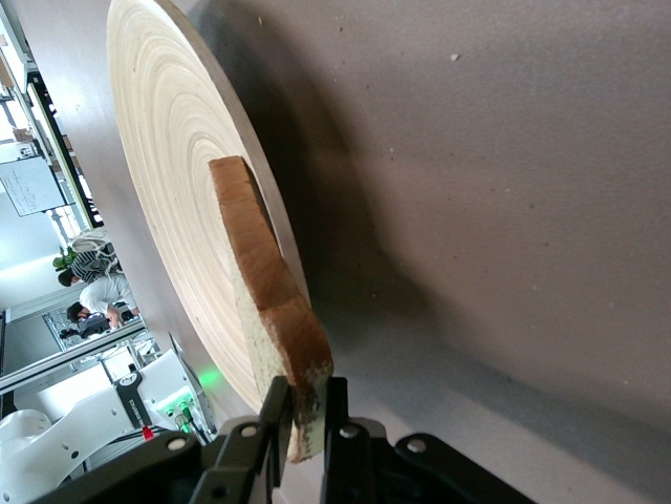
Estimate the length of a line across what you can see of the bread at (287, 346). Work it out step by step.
Real span ≈ 12.8 cm
Edge pixels: (239, 157), (315, 454)
Apparent span = √((315 - 239)² + (454 - 157)²) = 307 px
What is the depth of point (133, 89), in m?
0.303
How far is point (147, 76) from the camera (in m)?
0.277
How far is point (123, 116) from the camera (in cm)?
33.7
